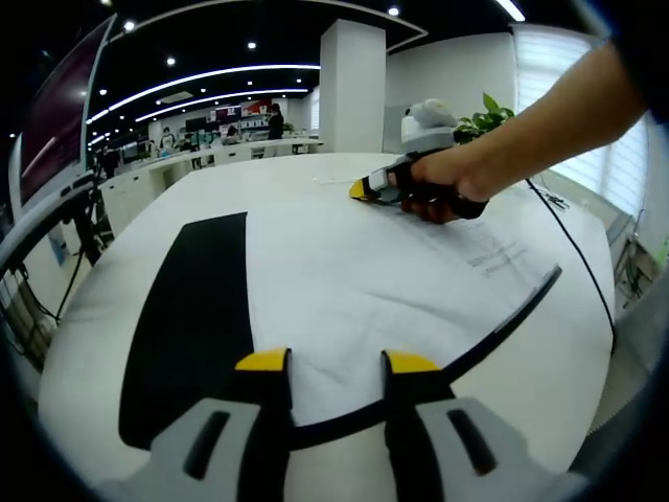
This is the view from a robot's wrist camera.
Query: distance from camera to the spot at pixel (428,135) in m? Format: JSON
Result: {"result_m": 0.221}
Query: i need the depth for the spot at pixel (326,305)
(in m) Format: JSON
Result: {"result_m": 0.154}
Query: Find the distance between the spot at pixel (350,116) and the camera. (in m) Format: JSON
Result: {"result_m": 2.445}
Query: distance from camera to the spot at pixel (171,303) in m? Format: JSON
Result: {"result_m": 0.147}
